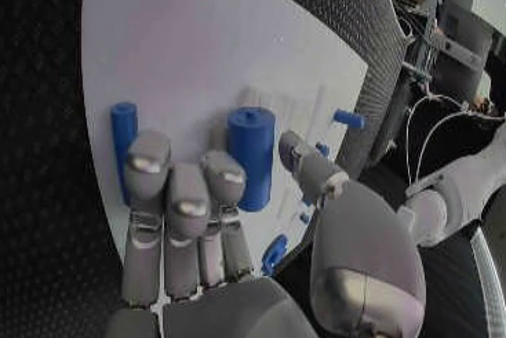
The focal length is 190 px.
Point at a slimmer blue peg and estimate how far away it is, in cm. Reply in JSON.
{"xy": [123, 130], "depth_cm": 7.9}
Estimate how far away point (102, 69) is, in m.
0.071
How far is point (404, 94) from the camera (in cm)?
111.8
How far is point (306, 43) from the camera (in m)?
0.164
